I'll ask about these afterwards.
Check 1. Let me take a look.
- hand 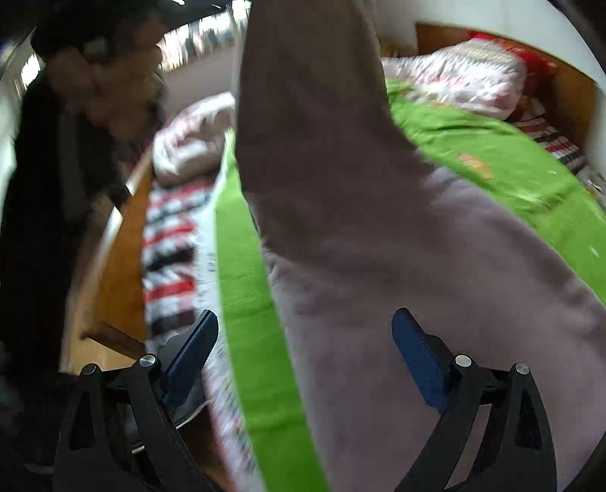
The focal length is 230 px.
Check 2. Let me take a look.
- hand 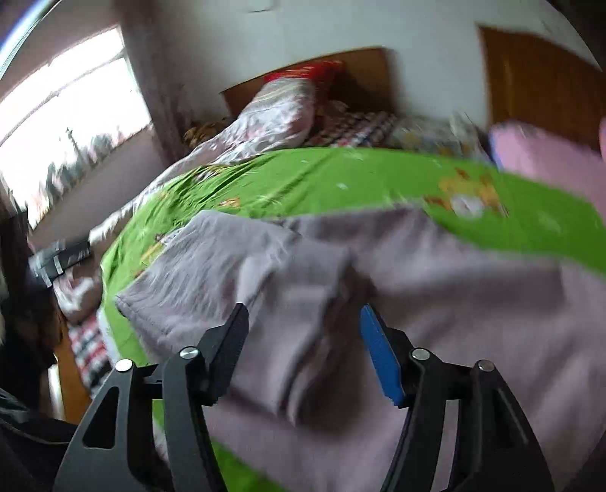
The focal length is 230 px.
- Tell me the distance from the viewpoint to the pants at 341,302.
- 16.8 centimeters
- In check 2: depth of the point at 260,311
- 16.9 centimeters
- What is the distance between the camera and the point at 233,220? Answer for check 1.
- 20.2 centimeters
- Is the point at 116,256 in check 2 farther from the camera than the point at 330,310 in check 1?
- Yep
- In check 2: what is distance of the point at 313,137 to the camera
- 111.8 centimeters
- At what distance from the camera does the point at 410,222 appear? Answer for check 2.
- 22.3 centimeters
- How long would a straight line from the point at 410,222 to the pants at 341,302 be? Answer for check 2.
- 12.0 centimeters
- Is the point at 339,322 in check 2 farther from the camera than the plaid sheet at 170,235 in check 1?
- Nope
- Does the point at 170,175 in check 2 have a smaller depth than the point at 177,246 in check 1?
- Nope
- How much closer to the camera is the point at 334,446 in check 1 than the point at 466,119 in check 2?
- 85.2 centimeters
